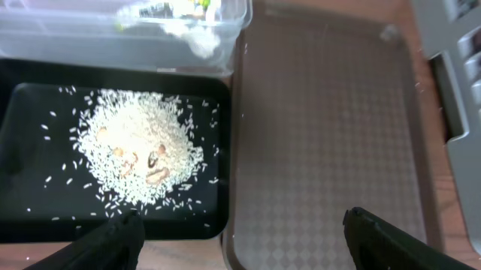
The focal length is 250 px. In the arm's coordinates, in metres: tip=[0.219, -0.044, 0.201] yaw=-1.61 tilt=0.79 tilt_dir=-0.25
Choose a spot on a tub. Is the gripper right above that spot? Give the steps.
Tub: pixel (91, 40)
Where the gripper would land: (204, 215)
Gap right in the picture ≈ -0.138 m
Gap up in the picture ≈ 0.182 m
Picture right, in the arm's axes = (cos(yaw), sin(yaw)) = (cos(-1.61), sin(-1.61)) = (-0.039, -0.999)
Picture up, in the arm's axes = (-sin(yaw), cos(yaw)) = (0.999, -0.039)
Move = gap right · picture right + gap up · picture up = -0.138 · (-0.039, -0.999) + 0.182 · (0.999, -0.039) = (0.187, 0.131) m
Target = tip + move = (0.219, -0.044) + (0.187, 0.131) = (0.406, 0.087) m
Length of the move = √(0.187² + 0.131²) = 0.228 m
Lined up (within 0.02 m)? 0.228 ≥ 0.02, so no
